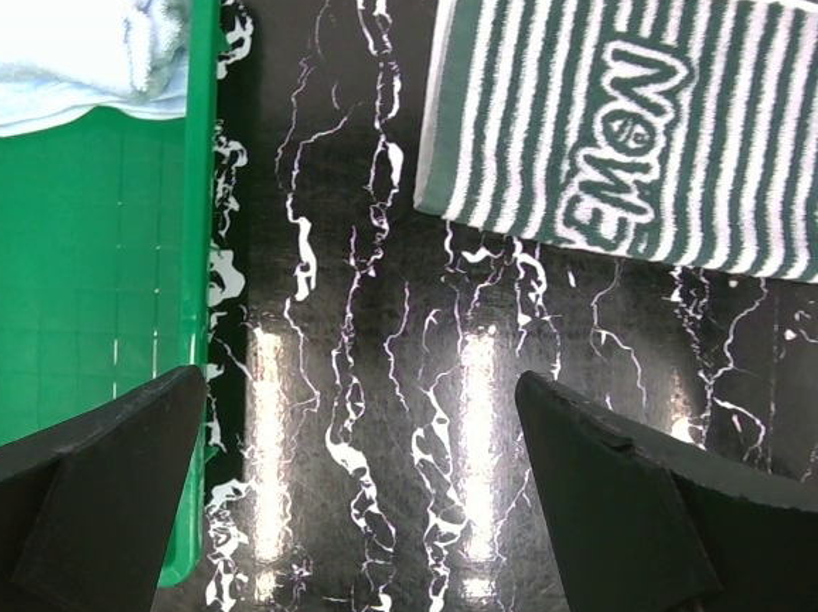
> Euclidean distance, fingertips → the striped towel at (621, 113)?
Approx. 288 millimetres.
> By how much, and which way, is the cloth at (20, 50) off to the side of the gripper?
183 millimetres left.
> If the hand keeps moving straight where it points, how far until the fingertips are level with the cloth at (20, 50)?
Approx. 211 millimetres.
